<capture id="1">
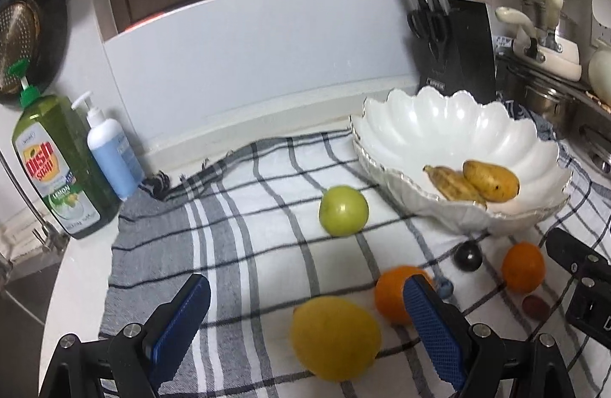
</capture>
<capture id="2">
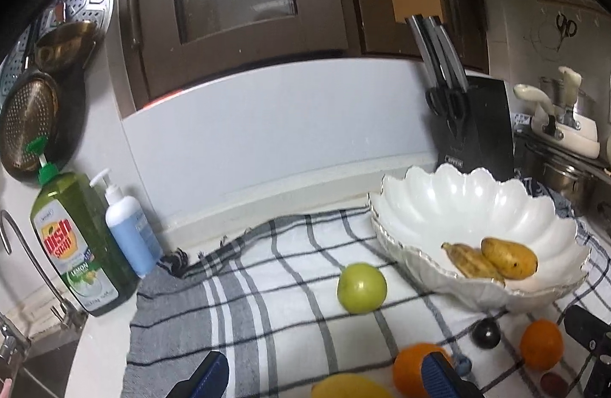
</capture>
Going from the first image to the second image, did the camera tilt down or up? up
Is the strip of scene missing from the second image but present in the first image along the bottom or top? bottom
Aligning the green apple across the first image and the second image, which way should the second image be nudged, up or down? up
